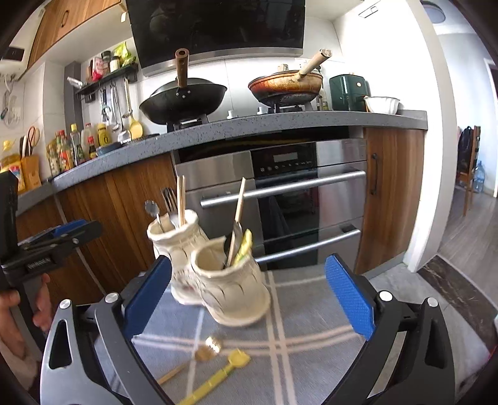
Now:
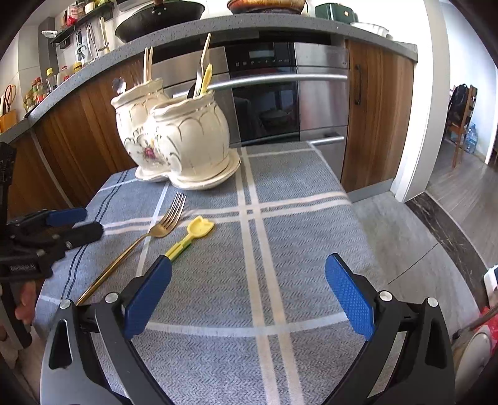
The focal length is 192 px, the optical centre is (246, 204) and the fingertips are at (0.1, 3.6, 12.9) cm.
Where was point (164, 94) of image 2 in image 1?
[200, 233]
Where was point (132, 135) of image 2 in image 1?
[173, 274]
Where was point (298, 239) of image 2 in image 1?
[314, 370]
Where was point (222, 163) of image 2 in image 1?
[256, 306]
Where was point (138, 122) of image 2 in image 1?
[178, 264]
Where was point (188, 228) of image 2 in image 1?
[229, 358]
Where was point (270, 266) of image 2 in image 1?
[292, 390]
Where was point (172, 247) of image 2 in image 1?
[217, 372]
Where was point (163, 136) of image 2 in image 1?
[207, 292]
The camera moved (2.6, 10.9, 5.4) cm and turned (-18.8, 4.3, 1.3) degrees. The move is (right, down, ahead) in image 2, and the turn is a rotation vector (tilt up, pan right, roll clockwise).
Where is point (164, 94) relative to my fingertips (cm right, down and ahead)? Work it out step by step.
Match in image 1: (200, 233)
Lens distortion: too large to triangulate
Depth by eye ≈ 22.0 cm
Right of the camera ≈ -11.6 cm
Down from the camera ≈ -15.5 cm
Offset = (right, down, depth) - fingertips = (-11.6, -15.5, 22.0) - (0.1, 3.6, 12.9) = (-11.7, -19.1, 9.1) cm
Between the fingers? no
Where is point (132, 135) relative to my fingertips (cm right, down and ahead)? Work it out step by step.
Match in image 1: (173, 274)
Lens distortion: too large to triangulate
Depth by eye ≈ 20.8 cm
Right of the camera ≈ -14.9 cm
Down from the camera ≈ -9.0 cm
Offset = (right, down, depth) - fingertips = (-14.9, -9.0, 20.8) - (0.1, 3.6, 12.9) = (-15.0, -12.6, 7.9) cm
Between the fingers? no
